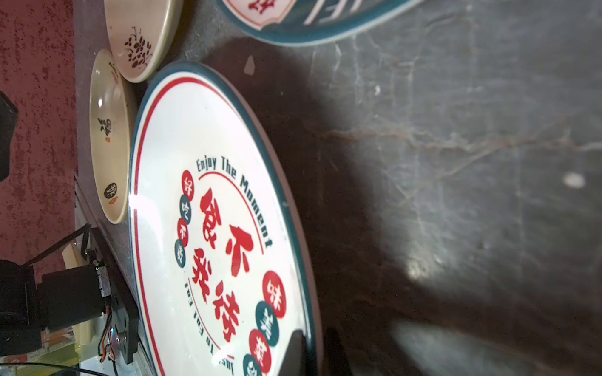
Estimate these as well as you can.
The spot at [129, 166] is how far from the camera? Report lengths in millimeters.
205
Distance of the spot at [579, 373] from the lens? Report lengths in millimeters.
60
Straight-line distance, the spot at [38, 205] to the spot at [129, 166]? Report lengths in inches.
20.5
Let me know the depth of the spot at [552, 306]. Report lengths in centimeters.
6.3
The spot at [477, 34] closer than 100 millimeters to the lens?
Yes
